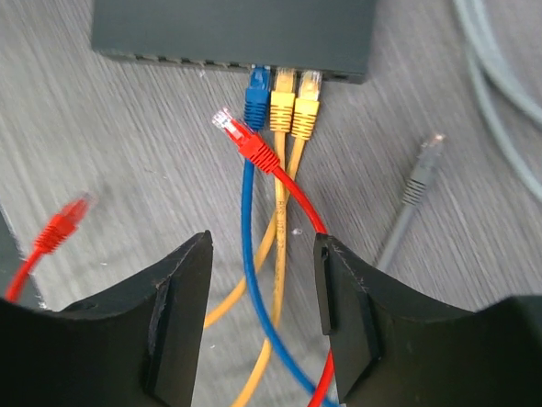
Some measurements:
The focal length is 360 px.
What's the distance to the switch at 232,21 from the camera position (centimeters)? about 19.1 cm
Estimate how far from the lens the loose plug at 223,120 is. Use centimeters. about 19.7 cm
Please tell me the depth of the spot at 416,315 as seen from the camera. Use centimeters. about 6.6 cm
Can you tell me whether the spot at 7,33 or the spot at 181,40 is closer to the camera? the spot at 181,40
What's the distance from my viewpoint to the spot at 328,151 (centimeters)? about 21.5 cm
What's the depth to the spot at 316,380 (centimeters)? about 23.1 cm
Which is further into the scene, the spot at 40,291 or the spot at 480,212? the spot at 40,291
